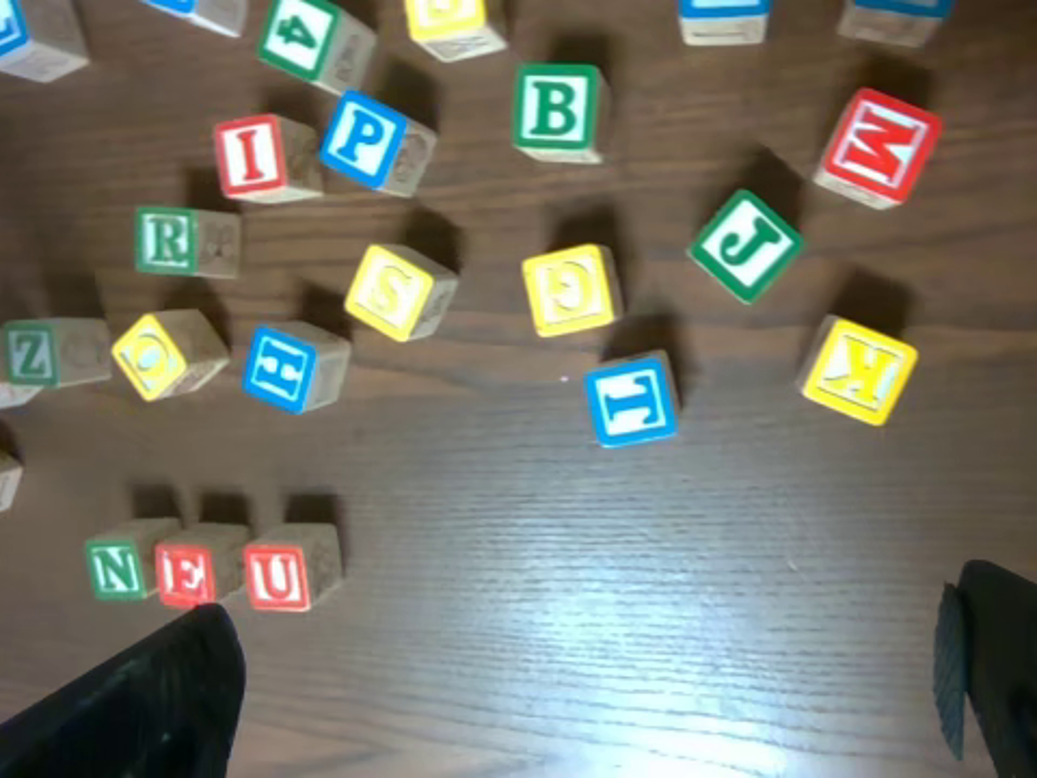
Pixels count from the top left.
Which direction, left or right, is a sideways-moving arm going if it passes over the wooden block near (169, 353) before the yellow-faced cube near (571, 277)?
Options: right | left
right
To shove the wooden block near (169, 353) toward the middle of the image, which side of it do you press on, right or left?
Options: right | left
left
